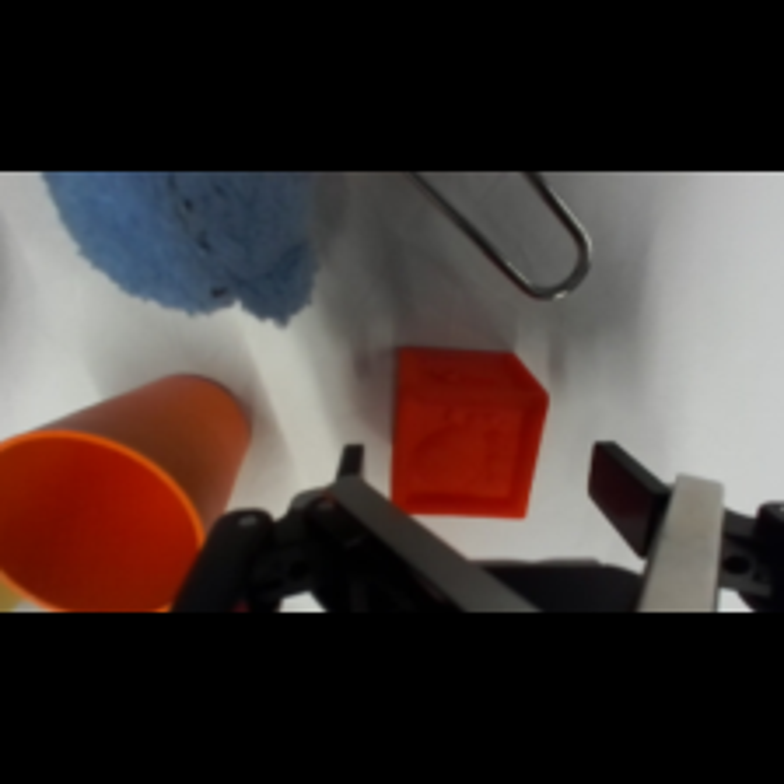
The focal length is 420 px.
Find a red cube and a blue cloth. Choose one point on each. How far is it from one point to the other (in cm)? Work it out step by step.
Red cube: at (463, 432), depth ≈ 15.6 cm
Blue cloth: at (201, 236), depth ≈ 9.4 cm
Difference across the image ≈ 8.4 cm
Depth difference = 15.6 − 9.4 = 6.2 cm
Straight-line distance = √(difference across the image² + depth difference²) = √(8.4² + 6.2²) = 10.4 cm
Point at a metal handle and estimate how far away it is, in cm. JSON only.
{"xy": [512, 232], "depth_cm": 17.5}
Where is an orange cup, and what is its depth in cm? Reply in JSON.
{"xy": [110, 509], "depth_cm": 18.4}
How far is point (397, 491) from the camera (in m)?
0.166
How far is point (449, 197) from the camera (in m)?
0.171
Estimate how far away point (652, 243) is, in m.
0.175
